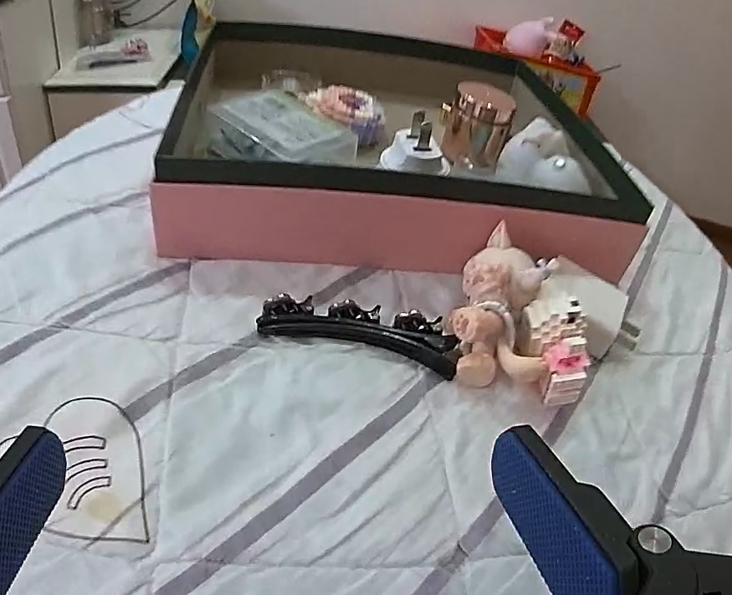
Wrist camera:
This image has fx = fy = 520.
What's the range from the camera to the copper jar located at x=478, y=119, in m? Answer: Maybe 0.335 m.
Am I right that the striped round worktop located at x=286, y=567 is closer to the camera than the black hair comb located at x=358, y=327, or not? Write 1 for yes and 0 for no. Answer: 1
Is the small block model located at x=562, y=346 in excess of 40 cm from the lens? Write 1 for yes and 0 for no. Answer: 0
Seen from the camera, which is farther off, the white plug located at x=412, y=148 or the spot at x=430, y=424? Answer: That would be the white plug located at x=412, y=148.
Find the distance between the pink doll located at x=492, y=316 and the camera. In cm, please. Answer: Around 22.5 cm.
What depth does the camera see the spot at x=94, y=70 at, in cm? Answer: Estimated at 101.9 cm.
